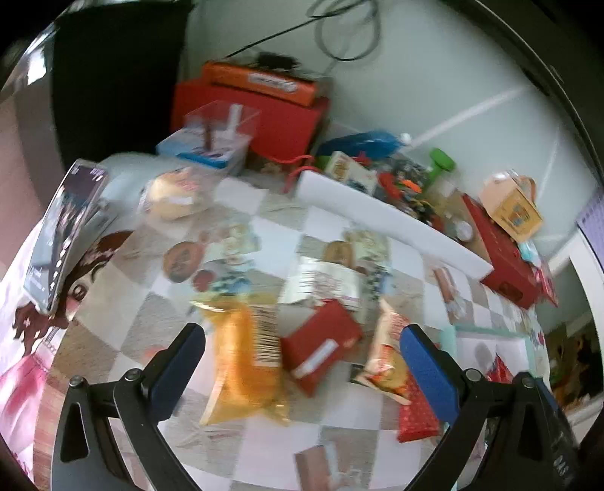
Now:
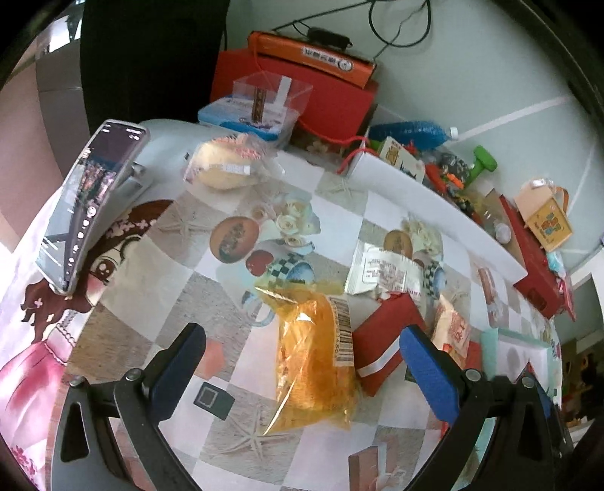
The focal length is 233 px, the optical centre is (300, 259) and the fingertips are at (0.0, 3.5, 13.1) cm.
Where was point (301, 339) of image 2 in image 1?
[225, 342]
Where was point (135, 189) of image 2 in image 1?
[102, 222]
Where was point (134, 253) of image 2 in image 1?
[102, 277]
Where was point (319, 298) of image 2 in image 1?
[244, 308]
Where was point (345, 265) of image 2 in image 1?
[281, 278]
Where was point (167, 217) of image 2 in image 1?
[128, 245]
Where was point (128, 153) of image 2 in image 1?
[93, 191]
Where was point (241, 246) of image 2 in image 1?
[187, 268]
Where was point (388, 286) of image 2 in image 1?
[323, 294]
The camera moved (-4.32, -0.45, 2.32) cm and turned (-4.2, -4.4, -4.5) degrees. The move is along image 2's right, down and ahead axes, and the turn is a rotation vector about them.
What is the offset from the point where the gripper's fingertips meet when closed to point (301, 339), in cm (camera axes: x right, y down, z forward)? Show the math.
Same point in image 1: (225, 342)
Lens distortion: too large to triangulate
Depth by eye ≈ 12.6 cm
Right of the camera ≈ 0.0 cm
Down from the camera ≈ 4.5 cm
From the fingertips = (right, down, depth) - fingertips = (0.0, 4.5, 12.6) - (0.0, 3.5, 13.1) = (0.0, 1.0, -0.5) cm
Would the fingertips close on that exact spot? yes
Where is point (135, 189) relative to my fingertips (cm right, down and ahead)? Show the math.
Same point in image 1: (102, 222)
Lens distortion: too large to triangulate
Depth by eye ≈ 19.1 cm
Right of the camera ≈ -17.4 cm
Down from the camera ≈ -7.4 cm
From the fingertips = (right, down, depth) - fingertips = (-17.4, -7.4, 19.1) - (0.0, 3.5, 13.1) = (-17.4, -10.9, 6.0) cm
Would the fingertips close on that exact spot? no
